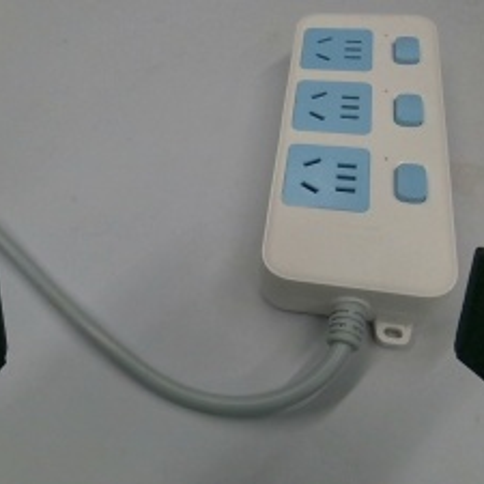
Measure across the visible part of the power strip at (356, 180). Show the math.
Physical size ~ 6.9 cm
Opposite edges: (274, 180), (448, 180)
Apparent size = 448 - 274 = 174 px
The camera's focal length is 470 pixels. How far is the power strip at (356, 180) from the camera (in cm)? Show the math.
Depth = focal length * physical size / apparent size = 470 * 6.9 / 174 = 18.6 cm
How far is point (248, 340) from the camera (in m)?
0.19
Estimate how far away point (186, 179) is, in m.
0.24
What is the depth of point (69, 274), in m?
0.22
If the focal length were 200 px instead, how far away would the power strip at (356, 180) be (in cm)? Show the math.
Depth = focal length * physical size / apparent size = 200 * 6.9 / 174 = 7.9 cm
